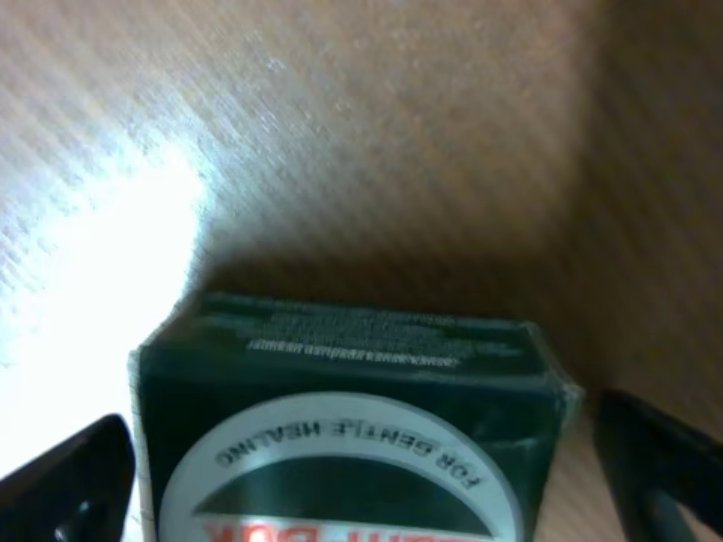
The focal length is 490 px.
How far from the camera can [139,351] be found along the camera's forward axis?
0.068 metres

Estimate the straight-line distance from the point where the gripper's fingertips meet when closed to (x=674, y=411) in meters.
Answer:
0.064

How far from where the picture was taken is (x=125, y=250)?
0.089 m

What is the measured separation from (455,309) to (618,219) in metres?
0.032

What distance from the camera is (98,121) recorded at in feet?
0.270

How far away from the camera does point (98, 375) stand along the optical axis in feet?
0.321

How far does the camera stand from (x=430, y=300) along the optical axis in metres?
0.091

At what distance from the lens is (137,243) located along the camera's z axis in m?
0.089

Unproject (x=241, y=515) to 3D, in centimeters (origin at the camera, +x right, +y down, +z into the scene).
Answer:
(-1.7, 3.6, 7.1)

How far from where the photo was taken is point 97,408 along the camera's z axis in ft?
0.329

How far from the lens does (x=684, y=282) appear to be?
0.088 m

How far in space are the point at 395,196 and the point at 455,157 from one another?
12 mm

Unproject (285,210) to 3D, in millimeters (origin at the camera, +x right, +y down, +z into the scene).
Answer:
(-13, -11, 86)

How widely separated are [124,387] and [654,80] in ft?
0.365

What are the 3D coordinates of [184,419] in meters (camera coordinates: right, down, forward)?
(-0.025, 0.021, 0.067)

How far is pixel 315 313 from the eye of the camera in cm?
8.4

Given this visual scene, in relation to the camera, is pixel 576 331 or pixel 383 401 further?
pixel 576 331

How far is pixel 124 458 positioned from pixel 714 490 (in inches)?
3.54

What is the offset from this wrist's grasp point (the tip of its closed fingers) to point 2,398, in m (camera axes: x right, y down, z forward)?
(-0.074, -0.008, 0.005)

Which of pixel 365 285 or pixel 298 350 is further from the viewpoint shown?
pixel 365 285

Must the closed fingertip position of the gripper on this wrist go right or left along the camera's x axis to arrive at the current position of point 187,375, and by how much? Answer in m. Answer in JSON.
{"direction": "left", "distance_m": 0.022}

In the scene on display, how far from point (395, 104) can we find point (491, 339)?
0.041 m
